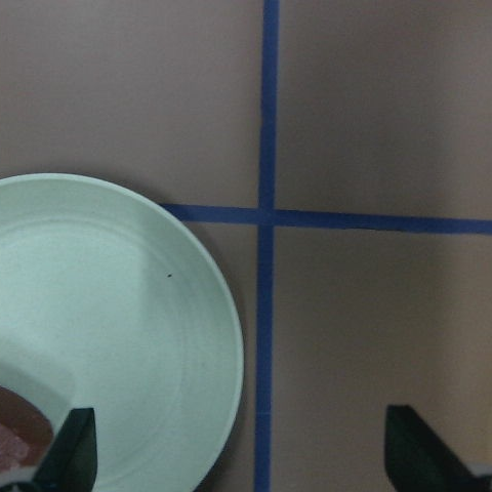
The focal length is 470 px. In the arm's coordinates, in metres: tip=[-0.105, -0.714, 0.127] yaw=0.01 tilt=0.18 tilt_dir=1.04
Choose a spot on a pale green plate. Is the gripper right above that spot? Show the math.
Pale green plate: pixel (55, 287)
Spot straight below the gripper: (204, 356)
Offset right in the picture: about -0.085 m
Offset up in the picture: about 0.041 m
Picture right, in the arm's axes = (cos(yaw), sin(yaw)) = (cos(0.01), sin(0.01)) = (1.000, 0.010)
Picture up, in the arm's axes = (-sin(yaw), cos(yaw)) = (-0.010, 1.000)
Move = offset right * picture right + offset up * picture up = -0.085 * (1.000, 0.010) + 0.041 * (-0.010, 1.000) = (-0.085, 0.040) m
Target = tip + move = (-0.105, -0.714) + (-0.085, 0.040) = (-0.190, -0.674) m
Length of the move = sqrt((-0.085)^2 + 0.040^2) = 0.094 m
Lined up (within 0.02 m)? 0.094 >= 0.02, so no
